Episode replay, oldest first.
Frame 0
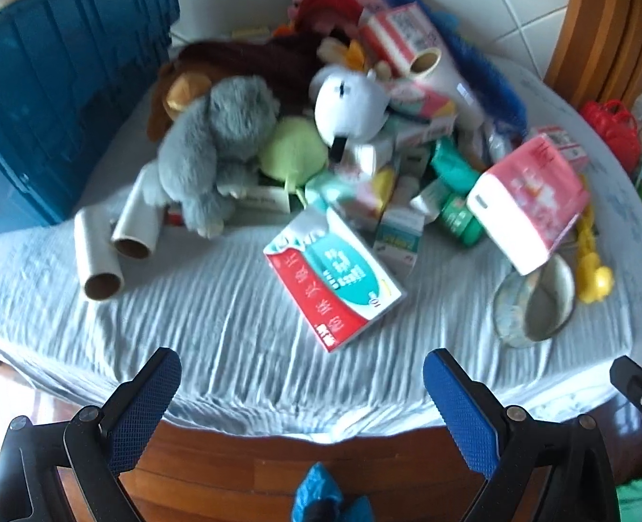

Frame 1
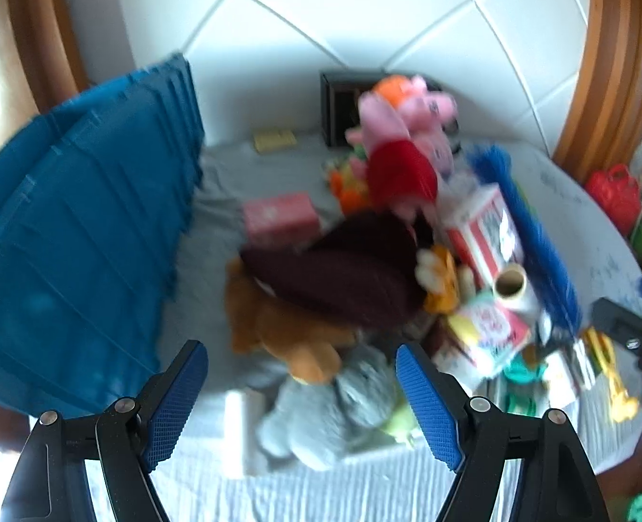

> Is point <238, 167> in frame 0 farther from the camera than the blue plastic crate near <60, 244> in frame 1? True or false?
true
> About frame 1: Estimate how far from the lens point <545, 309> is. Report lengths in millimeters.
about 330mm
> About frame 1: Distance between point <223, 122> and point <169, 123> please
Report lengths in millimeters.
about 419mm
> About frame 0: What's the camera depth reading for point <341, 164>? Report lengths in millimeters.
about 261mm
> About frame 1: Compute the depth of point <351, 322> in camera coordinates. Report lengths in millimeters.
about 252mm
